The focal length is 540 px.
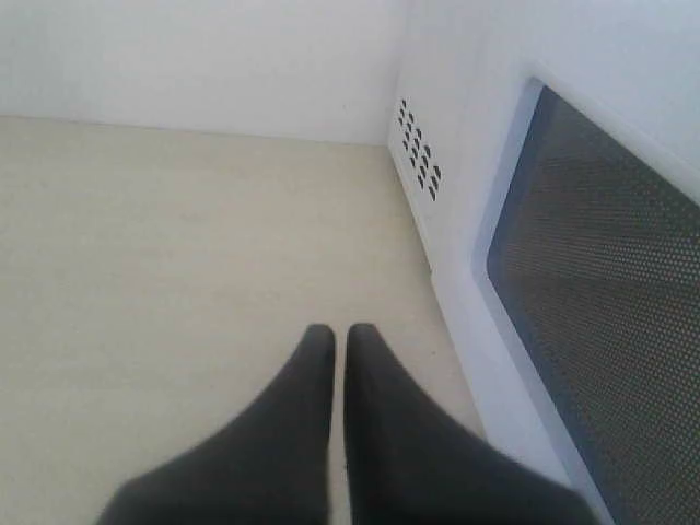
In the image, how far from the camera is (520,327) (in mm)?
299

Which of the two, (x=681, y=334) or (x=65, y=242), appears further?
(x=65, y=242)

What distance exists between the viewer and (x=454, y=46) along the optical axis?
1.382 feet

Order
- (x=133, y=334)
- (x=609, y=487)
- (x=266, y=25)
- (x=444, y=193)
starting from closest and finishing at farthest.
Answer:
(x=609, y=487)
(x=133, y=334)
(x=444, y=193)
(x=266, y=25)

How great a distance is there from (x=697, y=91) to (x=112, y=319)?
1.164 feet

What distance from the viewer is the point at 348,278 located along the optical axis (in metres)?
0.445

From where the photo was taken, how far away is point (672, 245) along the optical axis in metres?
0.195

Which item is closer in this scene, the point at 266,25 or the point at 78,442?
the point at 78,442

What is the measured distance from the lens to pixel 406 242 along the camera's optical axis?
0.500 meters

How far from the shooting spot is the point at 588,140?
0.243 m

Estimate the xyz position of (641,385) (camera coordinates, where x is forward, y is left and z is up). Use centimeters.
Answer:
(20.8, -11.2, -5.6)

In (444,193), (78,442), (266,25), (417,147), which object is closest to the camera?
(78,442)

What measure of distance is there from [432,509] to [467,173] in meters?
0.343

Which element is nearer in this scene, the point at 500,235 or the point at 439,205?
the point at 500,235

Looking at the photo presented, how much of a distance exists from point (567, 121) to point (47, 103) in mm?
567

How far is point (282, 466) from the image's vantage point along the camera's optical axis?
0.061 meters

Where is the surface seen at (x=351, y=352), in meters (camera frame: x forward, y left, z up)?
(0.101, -0.001, -0.022)

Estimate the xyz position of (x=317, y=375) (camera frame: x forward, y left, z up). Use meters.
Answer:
(0.090, 0.005, -0.023)

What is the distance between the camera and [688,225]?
0.188 m

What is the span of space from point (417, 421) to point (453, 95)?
14.72 inches

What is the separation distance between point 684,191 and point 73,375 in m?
0.332

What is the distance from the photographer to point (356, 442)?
0.296ft
